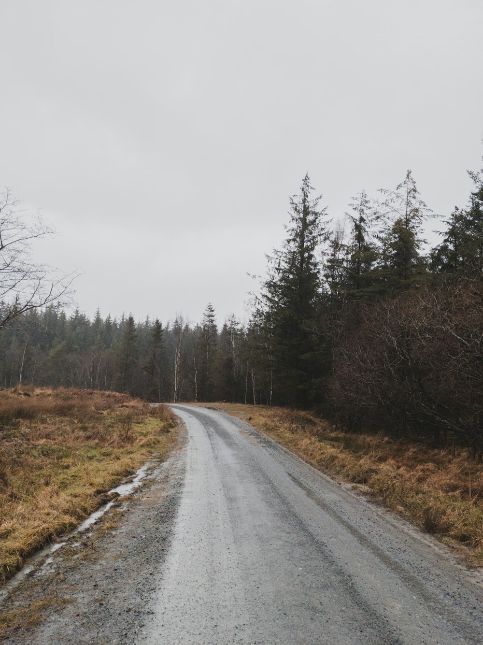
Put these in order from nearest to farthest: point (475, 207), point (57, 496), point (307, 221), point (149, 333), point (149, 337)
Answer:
point (57, 496), point (475, 207), point (307, 221), point (149, 333), point (149, 337)

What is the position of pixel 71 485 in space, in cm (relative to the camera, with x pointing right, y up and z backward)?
(-360, -346, -677)

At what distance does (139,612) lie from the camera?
311 cm

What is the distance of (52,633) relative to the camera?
9.20 ft

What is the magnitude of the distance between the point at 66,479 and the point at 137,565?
4030 mm

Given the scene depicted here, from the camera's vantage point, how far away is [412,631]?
2.96 meters

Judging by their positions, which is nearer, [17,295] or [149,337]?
[17,295]

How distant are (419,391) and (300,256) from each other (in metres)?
13.4

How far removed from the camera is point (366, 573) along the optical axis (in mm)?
3877

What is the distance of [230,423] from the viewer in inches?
681

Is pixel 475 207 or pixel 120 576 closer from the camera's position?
pixel 120 576

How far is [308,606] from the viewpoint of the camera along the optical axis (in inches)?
128

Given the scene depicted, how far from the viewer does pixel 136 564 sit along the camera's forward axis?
399 centimetres

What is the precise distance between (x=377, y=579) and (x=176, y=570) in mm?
2392

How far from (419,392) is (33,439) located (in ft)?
40.2

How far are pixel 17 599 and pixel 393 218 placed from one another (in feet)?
64.4

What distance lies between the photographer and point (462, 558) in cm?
444

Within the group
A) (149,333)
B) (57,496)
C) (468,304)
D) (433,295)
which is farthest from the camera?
(149,333)

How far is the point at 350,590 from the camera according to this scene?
3529mm

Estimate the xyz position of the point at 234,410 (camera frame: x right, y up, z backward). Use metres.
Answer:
(-0.57, -6.65, -24.16)

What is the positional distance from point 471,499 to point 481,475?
179 cm

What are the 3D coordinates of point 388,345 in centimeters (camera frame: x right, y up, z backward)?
(507, -80, -1103)

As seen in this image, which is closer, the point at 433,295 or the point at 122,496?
the point at 122,496
